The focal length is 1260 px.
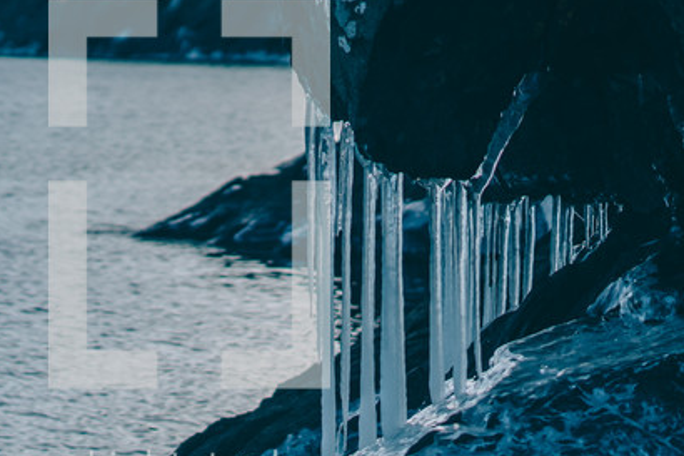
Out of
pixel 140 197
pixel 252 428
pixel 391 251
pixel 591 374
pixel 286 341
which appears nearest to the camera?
pixel 591 374

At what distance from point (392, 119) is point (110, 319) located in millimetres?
16577

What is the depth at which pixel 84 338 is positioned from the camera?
22.7 metres

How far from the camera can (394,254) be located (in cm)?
995

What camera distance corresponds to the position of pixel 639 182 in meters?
9.87

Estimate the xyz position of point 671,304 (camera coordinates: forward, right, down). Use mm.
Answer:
(8673, 2161, 508)

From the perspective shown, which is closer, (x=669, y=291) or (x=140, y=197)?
(x=669, y=291)

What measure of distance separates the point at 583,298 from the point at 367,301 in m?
1.71

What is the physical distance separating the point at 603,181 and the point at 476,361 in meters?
1.76

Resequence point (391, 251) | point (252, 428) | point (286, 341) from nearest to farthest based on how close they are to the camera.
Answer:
point (391, 251) < point (252, 428) < point (286, 341)

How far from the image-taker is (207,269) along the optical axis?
2911 cm

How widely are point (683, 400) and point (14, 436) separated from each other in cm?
1177

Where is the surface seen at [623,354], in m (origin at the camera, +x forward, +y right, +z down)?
(8.18, 1.74, 0.79)

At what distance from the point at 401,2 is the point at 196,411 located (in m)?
11.4

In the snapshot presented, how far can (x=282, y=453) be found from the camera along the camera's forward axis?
12.2 meters

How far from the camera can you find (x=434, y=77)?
27.0ft

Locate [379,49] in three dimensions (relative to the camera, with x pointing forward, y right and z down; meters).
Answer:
(8.09, 0.23, -1.13)

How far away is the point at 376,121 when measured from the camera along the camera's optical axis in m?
8.42

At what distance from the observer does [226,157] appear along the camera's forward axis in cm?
5303

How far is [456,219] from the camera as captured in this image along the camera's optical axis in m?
9.44

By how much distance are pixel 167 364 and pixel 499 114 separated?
13.3m

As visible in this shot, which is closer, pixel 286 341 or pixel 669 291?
pixel 669 291

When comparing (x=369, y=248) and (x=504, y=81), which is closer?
(x=504, y=81)
